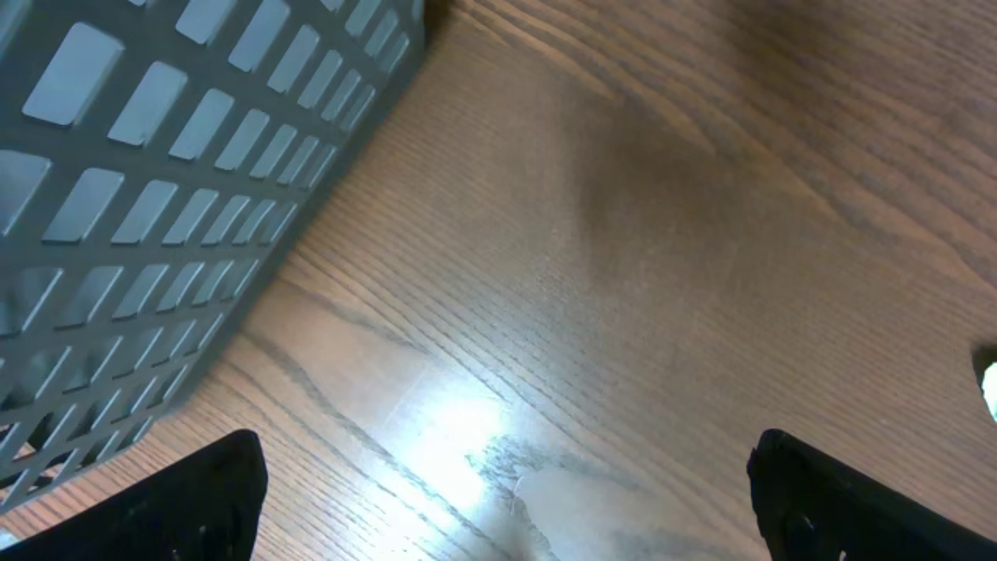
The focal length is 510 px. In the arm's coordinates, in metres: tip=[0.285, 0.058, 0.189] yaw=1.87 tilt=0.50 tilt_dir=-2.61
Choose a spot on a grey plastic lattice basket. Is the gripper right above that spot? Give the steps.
Grey plastic lattice basket: pixel (192, 109)
Where the gripper would land: (544, 350)
Error right in the picture ≈ -0.106 m
Error up in the picture ≈ 0.090 m
Picture right, in the arm's axes = (cos(yaw), sin(yaw)) = (cos(1.87), sin(1.87)) = (-0.295, 0.956)
Picture up, in the arm's axes = (-sin(yaw), cos(yaw)) = (-0.956, -0.295)
Move = error right × picture right + error up × picture up = -0.106 × (-0.295, 0.956) + 0.090 × (-0.956, -0.295) = (-0.055, -0.128) m
Goal = tip + move = (0.285, 0.058) + (-0.055, -0.128) = (0.230, -0.070) m
Length of the move = √((-0.055)² + (-0.128)²) = 0.139 m
Lined up (within 0.02 m)? 0.139 ≥ 0.02, so no
